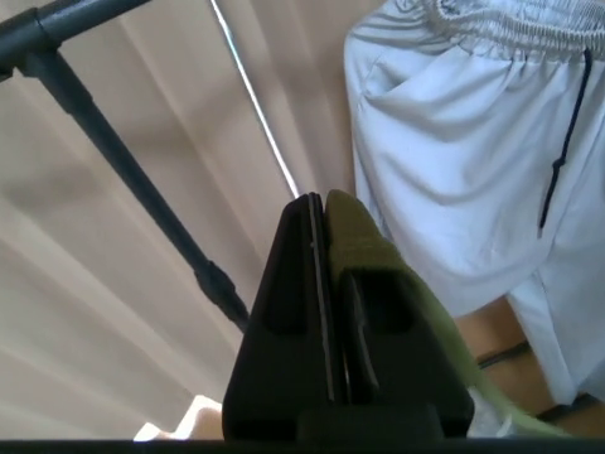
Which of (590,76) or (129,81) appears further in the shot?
(129,81)

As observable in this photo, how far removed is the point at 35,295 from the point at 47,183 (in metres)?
0.259

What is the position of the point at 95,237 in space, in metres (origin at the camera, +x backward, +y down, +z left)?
(-0.712, 0.019, 0.367)

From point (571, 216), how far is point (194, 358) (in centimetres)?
90.4

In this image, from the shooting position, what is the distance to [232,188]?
0.750 meters

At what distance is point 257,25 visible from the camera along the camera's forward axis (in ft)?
1.763

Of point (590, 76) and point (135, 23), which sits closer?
point (590, 76)

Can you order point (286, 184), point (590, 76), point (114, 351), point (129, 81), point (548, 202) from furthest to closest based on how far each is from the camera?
point (114, 351)
point (286, 184)
point (129, 81)
point (548, 202)
point (590, 76)

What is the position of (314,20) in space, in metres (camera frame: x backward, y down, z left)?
(-0.605, -0.302, -0.016)

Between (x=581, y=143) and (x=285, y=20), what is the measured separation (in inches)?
15.79

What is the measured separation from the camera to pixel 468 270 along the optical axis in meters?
0.629

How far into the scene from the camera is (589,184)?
42.7 centimetres

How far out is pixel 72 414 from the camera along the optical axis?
3.397 feet

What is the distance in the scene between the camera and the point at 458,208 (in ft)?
1.898

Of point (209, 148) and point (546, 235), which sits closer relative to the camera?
point (546, 235)

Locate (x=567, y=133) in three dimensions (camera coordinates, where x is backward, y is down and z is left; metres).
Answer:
(-0.397, -0.089, -0.250)

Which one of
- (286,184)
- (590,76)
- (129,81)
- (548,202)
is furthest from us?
(286,184)

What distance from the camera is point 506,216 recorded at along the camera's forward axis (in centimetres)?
53.2

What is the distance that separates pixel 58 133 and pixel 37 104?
48 mm

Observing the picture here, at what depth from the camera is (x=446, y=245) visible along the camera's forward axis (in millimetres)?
623

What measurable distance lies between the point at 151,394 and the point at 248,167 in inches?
29.70

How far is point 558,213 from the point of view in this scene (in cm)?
46.5

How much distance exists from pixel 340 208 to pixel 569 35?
13.86 inches
